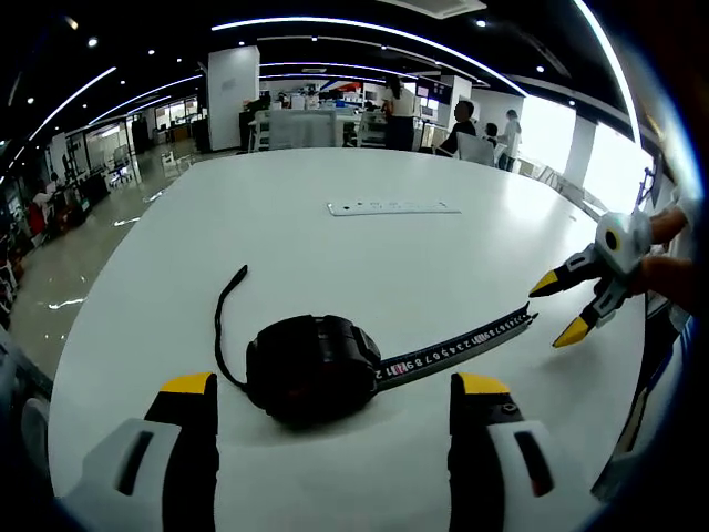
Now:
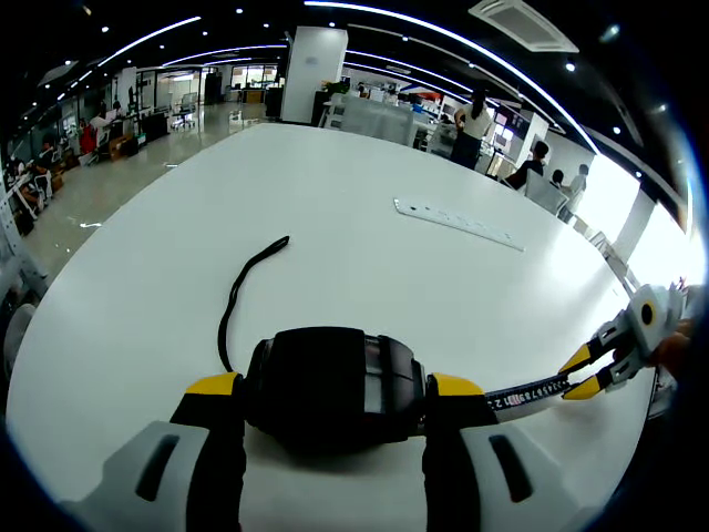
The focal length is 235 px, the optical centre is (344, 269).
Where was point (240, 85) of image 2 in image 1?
[166, 125]
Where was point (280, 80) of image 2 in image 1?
[203, 111]
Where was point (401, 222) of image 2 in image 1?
[340, 223]
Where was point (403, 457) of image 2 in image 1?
[388, 410]
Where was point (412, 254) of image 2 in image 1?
[353, 248]
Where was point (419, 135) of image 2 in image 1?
[347, 129]
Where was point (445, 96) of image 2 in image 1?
[365, 84]
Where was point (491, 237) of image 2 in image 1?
[426, 210]
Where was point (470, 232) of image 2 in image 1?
[404, 212]
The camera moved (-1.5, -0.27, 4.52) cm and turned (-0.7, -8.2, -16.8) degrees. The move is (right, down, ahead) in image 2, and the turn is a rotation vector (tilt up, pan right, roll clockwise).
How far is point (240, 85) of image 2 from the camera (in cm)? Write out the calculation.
Same point in image 1: (166, 125)
Lens distortion: too large to triangulate
Estimated depth ≈ 416.2 cm
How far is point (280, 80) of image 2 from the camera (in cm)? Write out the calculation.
Same point in image 1: (203, 111)
Lens distortion: too large to triangulate
Estimated depth ≈ 389.5 cm
